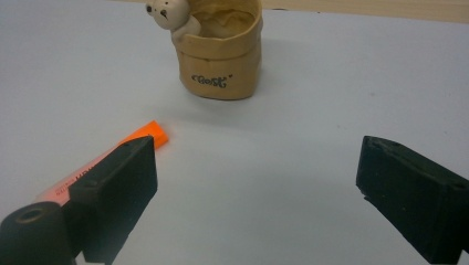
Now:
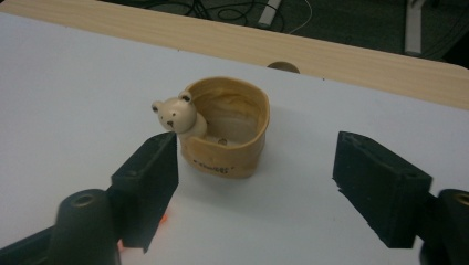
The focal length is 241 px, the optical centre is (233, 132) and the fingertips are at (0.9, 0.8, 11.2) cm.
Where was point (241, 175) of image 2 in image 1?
[240, 93]
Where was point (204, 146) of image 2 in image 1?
[199, 41]
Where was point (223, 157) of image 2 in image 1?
[220, 55]
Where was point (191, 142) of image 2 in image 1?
[187, 42]
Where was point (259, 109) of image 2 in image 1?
[252, 17]
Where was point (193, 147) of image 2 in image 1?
[189, 50]
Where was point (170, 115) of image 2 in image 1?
[163, 4]
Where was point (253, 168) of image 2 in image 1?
[253, 87]
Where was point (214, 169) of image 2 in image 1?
[212, 82]
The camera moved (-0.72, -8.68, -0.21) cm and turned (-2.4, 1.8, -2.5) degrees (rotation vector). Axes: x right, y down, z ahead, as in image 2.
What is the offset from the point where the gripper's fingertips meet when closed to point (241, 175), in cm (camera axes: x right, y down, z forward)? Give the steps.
Same point in image 1: (240, 93)
Lens distortion: small
Corrected for the turn = (240, 93) rotated by (2.4, -1.8, 2.5) degrees = (234, 83)
Parallax in y = 83 − 175 = -92 px
Pixels from centre = 83 − 132 = -49 px
Depth = (focal length × move down − pixels from centre × move ahead) ÷ parallax = (241 × (-8.68) − (-49) × (-0.21)) ÷ (-92) = (-2091.88 − 10.29) ÷ (-92) = -2102.17 ÷ (-92) = 22.8 cm
Right of the camera = (x − centre x) × depth ÷ focal length = (241 − 233) × 22.8 ÷ 241 = 0.8 cm
Down from the camera = (y − centre y) × depth ÷ focal length = (175 − 132) × 22.8 ÷ 241 = 4.1 cm
Offset = (right, down, depth) − fingertips = (0.8, 4.1, 22.8) − (0.9, 0.8, 11.2) = (-0.1, 3.3, 11.6) cm
Between the fingers? no
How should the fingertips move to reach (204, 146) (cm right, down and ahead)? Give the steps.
Same point in image 1: (199, 41)
Lens distortion: small
Corrected for the turn = (199, 41) rotated by (2.4, -1.8, 2.5) degrees = (195, 27)
Parallax in y = 27 − 146 = -119 px
Pixels from centre = 27 − 132 = -105 px
Depth = (focal length × move down − pixels from centre × move ahead) ÷ parallax = (241 × (-8.68) − (-105) × (-0.21)) ÷ (-119) = (-2091.88 − 22.05) ÷ (-119) = -2113.93 ÷ (-119) = 17.8 cm
Right of the camera = (x − centre x) × depth ÷ focal length = (204 − 233) × 17.8 ÷ 241 = -2.1 cm
Down from the camera = (y − centre y) × depth ÷ focal length = (146 − 132) × 17.8 ÷ 241 = 1.0 cm
Offset = (right, down, depth) − fingertips = (-2.1, 1.0, 17.8) − (0.9, 0.8, 11.2) = (-3.0, 0.2, 6.6) cm
Between the fingers? no
